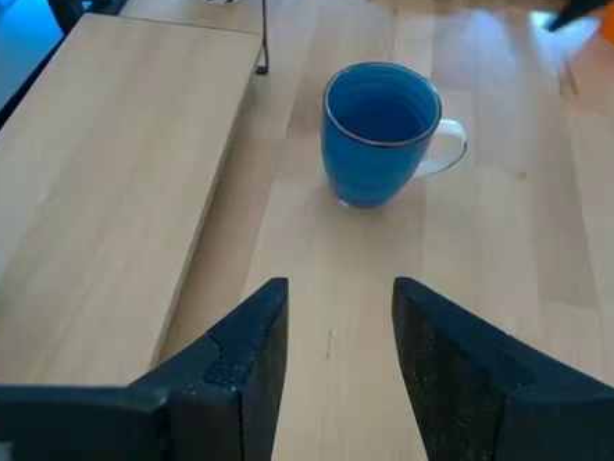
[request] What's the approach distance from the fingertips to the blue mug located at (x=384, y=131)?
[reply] about 28.1 cm
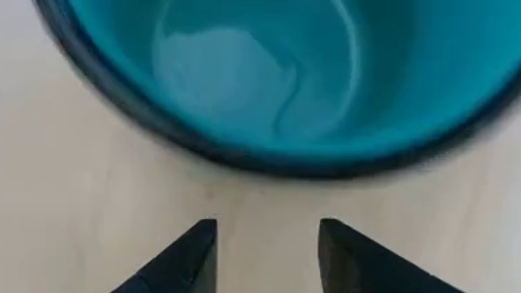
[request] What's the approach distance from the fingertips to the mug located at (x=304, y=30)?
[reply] about 8.1 cm
